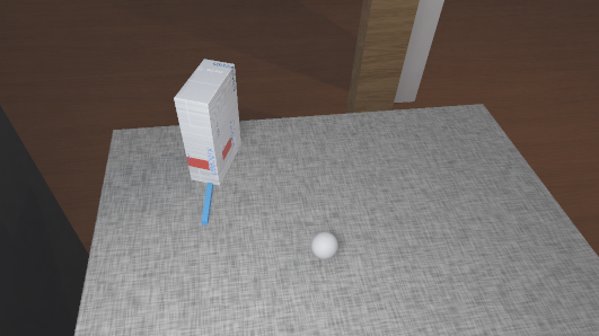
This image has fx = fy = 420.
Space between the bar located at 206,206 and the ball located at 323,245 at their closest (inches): 6.5in
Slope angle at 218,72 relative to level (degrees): 0°
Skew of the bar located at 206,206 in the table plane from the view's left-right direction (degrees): 88°
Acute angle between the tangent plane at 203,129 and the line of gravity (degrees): 0°
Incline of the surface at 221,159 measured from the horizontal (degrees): 89°
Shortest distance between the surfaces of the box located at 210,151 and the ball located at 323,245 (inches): 7.7in
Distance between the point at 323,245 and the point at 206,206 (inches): 7.9in
